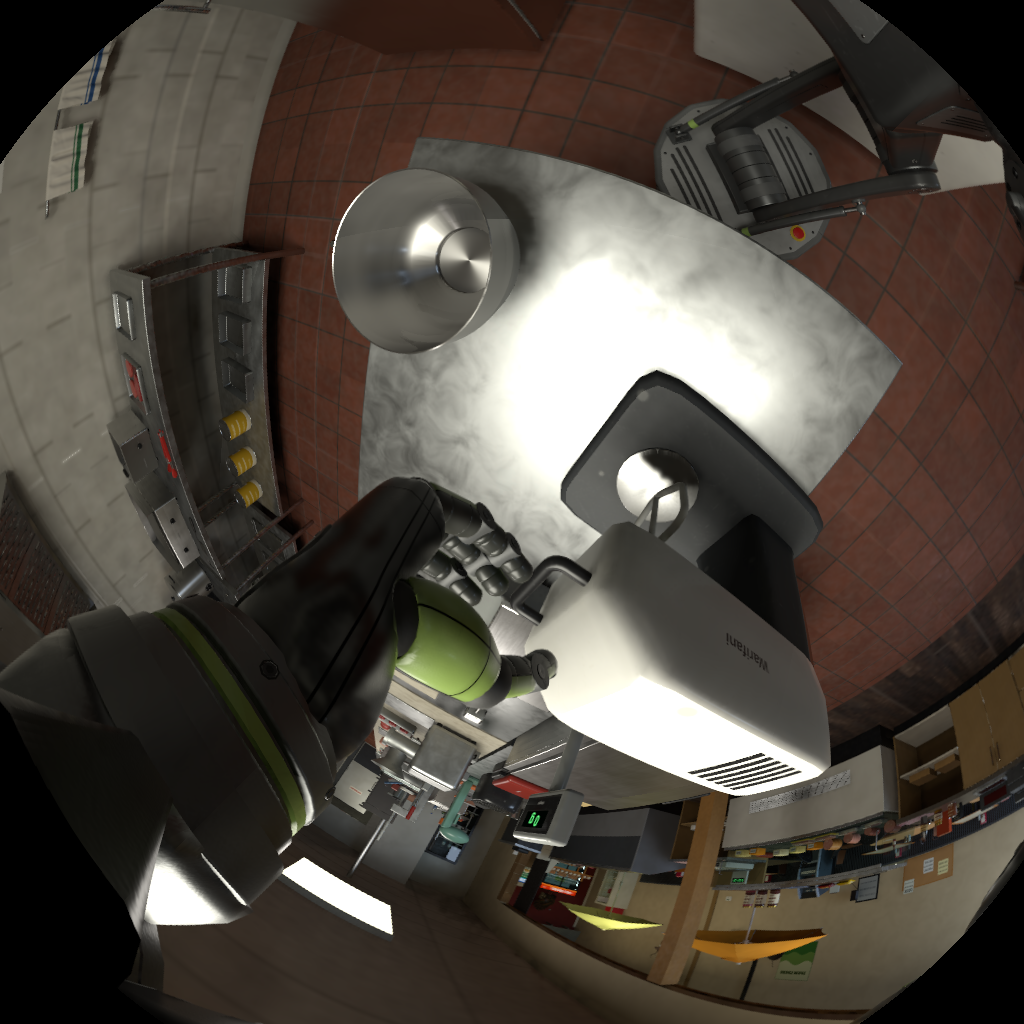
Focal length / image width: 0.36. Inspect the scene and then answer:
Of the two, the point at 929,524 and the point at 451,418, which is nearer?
the point at 451,418

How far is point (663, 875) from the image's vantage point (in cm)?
670.1

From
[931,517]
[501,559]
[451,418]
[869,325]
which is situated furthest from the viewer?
[931,517]

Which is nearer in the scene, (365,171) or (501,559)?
(501,559)

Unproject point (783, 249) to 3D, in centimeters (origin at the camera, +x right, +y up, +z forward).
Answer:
(71.8, 69.4, 62.4)

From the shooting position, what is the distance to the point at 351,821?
538.9 centimetres

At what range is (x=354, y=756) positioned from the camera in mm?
8835

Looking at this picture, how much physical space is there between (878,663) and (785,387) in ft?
8.134

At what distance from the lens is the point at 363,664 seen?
71mm

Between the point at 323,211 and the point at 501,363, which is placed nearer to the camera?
the point at 501,363

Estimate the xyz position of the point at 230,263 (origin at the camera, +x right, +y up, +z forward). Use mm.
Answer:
(-1230, 1086, 1039)

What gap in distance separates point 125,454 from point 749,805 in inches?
219.57

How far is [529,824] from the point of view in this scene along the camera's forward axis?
48.7 centimetres

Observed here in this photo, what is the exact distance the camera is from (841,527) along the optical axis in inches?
45.96

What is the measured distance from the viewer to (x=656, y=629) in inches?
8.10

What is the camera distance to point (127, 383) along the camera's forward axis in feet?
3.608

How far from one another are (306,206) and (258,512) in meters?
2.270

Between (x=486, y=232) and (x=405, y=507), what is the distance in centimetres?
42.4

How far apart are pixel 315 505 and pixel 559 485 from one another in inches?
99.16

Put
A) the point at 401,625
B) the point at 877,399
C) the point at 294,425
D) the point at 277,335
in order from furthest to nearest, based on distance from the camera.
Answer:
the point at 294,425 > the point at 277,335 > the point at 877,399 > the point at 401,625

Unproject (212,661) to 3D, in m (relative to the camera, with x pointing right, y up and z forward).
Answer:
(-0.051, -0.026, 0.046)

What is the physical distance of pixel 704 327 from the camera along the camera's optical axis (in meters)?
0.355

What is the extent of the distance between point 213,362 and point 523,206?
2538 mm
